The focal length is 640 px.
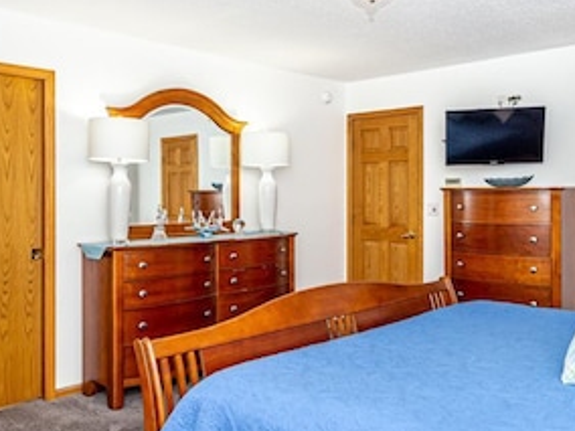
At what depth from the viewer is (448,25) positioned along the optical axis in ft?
13.1

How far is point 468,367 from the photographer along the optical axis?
1.99 meters

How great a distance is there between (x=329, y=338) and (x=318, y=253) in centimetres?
325

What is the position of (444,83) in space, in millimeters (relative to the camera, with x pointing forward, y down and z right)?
(5340, -1111, 1326)

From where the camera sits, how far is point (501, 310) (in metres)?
2.90

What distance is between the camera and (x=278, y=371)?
1.95 metres

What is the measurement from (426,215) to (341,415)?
159 inches

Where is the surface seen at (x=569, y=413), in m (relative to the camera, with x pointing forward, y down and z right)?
(1.55, 0.48, 0.69)

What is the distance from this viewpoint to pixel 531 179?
15.6 feet

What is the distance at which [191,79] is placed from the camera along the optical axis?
4747 millimetres

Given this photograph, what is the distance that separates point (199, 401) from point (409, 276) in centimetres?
397

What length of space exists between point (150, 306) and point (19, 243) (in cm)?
87

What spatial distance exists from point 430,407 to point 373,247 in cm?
428

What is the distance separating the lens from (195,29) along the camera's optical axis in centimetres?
414

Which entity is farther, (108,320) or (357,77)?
(357,77)

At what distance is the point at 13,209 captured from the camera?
3.88m

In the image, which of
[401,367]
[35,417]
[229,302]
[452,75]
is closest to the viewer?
[401,367]

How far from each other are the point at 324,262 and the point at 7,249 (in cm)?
285

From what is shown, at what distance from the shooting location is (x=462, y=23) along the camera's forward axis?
3.95 metres

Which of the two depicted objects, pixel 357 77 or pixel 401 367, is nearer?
pixel 401 367

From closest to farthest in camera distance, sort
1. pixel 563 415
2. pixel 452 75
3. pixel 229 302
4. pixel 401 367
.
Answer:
pixel 563 415
pixel 401 367
pixel 229 302
pixel 452 75

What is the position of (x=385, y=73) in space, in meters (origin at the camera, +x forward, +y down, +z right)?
(5.61, -1.25, 0.87)

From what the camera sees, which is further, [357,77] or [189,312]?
[357,77]
